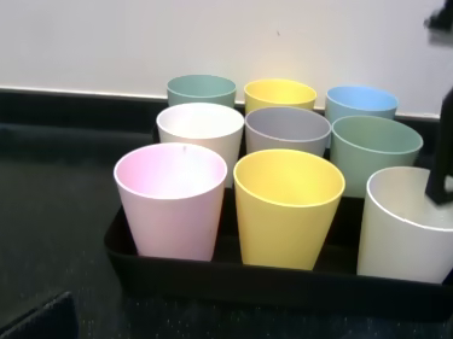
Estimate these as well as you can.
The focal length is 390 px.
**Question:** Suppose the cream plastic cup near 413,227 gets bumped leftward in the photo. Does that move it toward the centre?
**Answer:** yes

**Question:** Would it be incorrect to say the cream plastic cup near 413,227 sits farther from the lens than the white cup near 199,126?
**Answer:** yes

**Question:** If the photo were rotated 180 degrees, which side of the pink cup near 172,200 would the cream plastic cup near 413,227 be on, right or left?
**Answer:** left

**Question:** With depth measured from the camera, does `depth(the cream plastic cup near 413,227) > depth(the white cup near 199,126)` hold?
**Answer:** no

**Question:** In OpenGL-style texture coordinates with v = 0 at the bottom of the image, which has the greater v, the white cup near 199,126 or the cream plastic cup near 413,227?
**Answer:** the white cup

